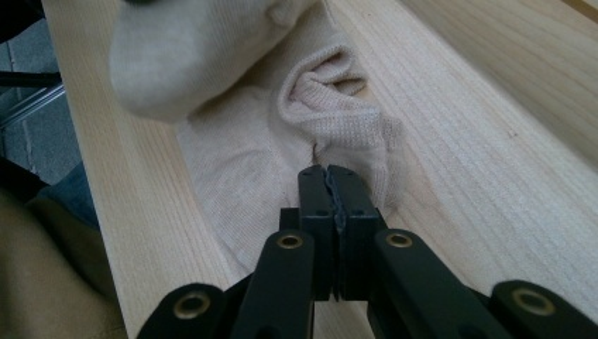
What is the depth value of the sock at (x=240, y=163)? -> 0.116 m
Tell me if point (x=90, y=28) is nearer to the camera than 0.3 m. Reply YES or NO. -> YES
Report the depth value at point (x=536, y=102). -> 0.111 m
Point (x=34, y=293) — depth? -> 0.157 m
